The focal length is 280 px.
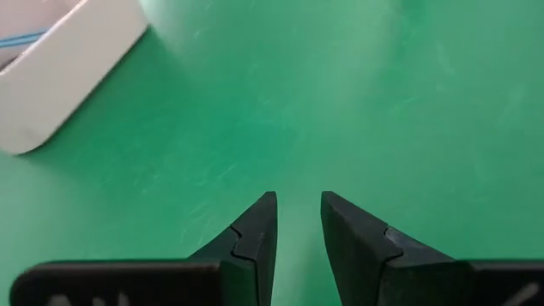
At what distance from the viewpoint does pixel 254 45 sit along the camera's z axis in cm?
24.5

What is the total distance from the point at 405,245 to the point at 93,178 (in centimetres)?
21.2

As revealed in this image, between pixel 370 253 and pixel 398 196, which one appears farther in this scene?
pixel 398 196

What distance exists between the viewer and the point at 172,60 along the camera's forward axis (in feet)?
0.83

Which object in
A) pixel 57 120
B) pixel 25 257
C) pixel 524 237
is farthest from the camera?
pixel 57 120

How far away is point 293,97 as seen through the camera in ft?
0.68

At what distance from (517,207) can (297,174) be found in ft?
0.39

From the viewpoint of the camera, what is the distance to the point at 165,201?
0.18 m

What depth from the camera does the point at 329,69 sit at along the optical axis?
0.21 m

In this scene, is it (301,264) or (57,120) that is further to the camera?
(57,120)

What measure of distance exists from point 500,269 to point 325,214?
0.07 m

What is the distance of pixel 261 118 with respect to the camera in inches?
7.95

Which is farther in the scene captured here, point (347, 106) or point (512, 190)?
point (347, 106)

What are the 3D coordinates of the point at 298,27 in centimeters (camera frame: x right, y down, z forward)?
(2.3, -11.2, 24.7)

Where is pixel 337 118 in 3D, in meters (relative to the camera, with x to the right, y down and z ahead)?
(0.045, -0.023, 0.190)

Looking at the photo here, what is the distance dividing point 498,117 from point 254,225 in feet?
0.58

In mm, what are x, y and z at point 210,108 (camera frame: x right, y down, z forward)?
(-47, -34, 216)

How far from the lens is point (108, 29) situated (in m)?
0.24

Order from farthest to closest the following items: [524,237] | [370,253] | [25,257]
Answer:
[25,257], [524,237], [370,253]

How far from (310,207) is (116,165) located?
0.14m

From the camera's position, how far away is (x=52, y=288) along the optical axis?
0.04m

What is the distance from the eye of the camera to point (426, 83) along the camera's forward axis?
19.2cm

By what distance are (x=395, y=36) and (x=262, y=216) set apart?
0.20 m
